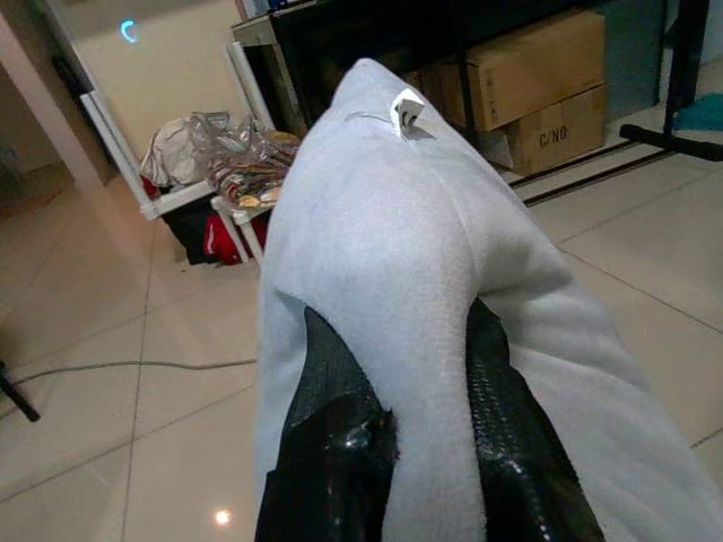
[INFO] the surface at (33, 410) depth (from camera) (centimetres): 112.2
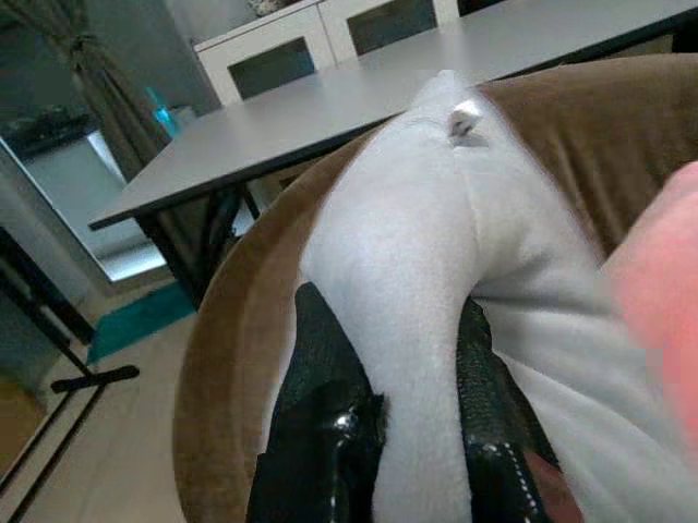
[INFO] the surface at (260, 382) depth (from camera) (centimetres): 42.9
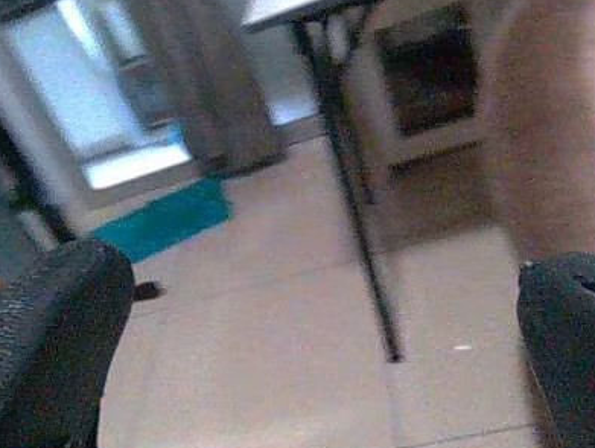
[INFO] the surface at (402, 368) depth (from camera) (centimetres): 114.9
